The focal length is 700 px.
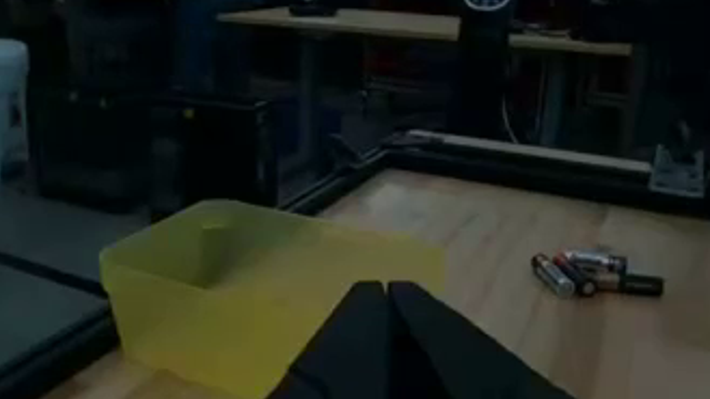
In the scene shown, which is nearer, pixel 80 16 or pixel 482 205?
pixel 482 205

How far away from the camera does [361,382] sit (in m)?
0.071

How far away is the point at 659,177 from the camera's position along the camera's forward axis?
741 millimetres

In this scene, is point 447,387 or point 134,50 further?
point 134,50

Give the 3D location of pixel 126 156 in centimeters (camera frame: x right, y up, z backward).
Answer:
(-96.2, 18.1, -290.0)

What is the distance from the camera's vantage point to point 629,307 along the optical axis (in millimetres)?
515

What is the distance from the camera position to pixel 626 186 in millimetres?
735

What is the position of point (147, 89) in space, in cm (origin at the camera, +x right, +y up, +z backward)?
(-86.3, 45.7, -287.2)

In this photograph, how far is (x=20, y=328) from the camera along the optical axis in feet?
6.626

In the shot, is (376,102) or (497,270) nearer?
(497,270)

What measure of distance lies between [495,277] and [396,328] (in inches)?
18.88

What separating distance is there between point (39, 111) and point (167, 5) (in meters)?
0.851

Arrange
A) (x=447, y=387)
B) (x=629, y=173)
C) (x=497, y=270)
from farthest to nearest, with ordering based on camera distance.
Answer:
(x=629, y=173) → (x=497, y=270) → (x=447, y=387)

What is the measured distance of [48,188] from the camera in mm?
3079

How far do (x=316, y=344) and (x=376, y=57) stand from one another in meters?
4.021

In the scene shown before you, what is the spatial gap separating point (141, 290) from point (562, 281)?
310 millimetres

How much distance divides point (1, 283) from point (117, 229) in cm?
53.6

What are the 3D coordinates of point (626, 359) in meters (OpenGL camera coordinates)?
(0.172, -0.101, -0.449)

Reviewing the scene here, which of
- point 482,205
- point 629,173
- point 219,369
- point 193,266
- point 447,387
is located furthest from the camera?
point 629,173

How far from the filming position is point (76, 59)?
334.3 cm

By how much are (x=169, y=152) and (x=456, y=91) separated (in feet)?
4.668

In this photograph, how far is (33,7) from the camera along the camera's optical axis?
354.4cm

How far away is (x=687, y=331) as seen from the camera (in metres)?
0.488
